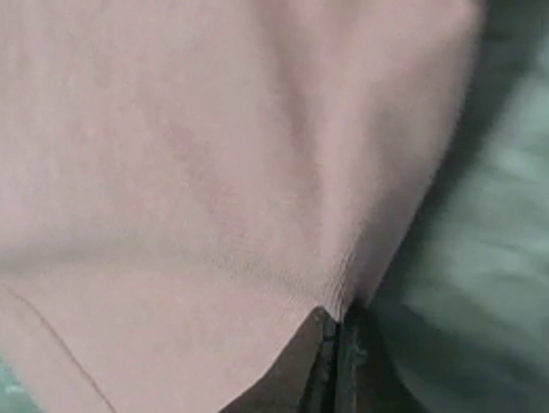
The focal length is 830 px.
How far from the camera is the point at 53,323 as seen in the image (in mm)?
227

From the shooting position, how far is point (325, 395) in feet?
0.34

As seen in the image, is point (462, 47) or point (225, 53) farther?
point (225, 53)

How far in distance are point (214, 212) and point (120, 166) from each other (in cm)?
3.0

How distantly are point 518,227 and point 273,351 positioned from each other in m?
0.06

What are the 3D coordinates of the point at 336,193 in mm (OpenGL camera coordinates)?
(10, 2, -131)

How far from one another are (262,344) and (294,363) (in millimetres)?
49

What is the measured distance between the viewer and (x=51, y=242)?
0.680 ft

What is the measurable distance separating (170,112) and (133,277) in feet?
0.15

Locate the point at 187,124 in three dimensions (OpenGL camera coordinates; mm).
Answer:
(-16, 15, -157)

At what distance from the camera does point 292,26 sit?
131 millimetres

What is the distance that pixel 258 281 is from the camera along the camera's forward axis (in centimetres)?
15.6

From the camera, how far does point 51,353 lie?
233 mm

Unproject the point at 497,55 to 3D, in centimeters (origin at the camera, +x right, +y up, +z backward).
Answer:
(3.1, 2.1, -11.1)

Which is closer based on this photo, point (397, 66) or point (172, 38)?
point (397, 66)

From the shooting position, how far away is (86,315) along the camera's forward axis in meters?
0.21

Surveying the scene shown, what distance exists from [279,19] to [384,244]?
39 mm

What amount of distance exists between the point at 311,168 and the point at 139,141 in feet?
0.16

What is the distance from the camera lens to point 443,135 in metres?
0.12

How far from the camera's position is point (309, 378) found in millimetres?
106
